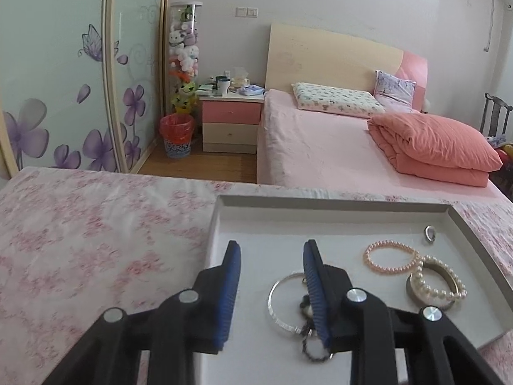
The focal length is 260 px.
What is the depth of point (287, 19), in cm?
174.0
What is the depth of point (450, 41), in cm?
178.1
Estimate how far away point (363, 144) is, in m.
1.33
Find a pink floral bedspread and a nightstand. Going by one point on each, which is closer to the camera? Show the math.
Pink floral bedspread: pixel (64, 245), depth ≈ 21.3 cm
Nightstand: pixel (230, 118), depth ≈ 182.4 cm
Compare the depths: 21.3 < 182.4
Closer to the camera: pink floral bedspread
